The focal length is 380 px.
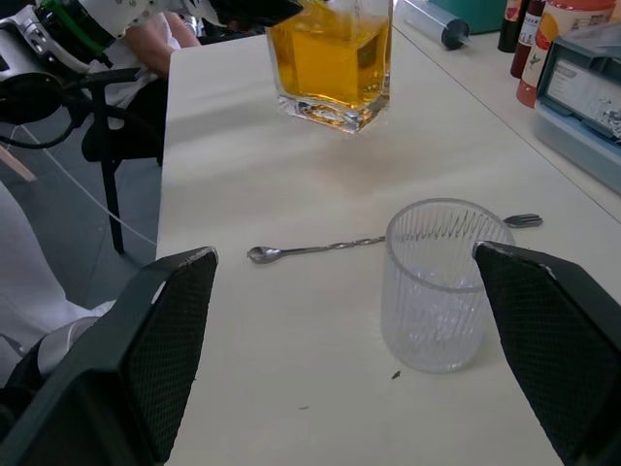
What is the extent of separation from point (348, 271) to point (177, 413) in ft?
0.790

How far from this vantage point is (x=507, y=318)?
88 mm

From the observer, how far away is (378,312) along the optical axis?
279 mm

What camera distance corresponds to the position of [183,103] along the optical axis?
0.528 metres

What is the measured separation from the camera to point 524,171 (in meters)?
0.374

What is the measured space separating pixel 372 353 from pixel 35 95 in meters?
0.362

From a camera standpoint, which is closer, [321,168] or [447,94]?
[321,168]

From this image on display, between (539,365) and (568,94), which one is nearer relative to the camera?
(539,365)

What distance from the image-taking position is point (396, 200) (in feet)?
1.180

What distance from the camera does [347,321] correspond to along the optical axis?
27.6 centimetres

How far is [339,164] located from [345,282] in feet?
0.499

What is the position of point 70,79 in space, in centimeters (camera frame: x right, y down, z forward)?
(-22.7, -14.3, 35.5)

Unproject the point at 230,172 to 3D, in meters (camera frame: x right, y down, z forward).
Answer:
(-0.087, -0.063, 0.411)

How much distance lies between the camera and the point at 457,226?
0.748ft

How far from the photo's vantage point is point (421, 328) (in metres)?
0.212

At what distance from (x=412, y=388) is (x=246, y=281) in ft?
0.486

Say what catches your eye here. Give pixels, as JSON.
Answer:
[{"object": "glass", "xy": [441, 282]}]

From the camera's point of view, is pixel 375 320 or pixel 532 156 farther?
pixel 532 156
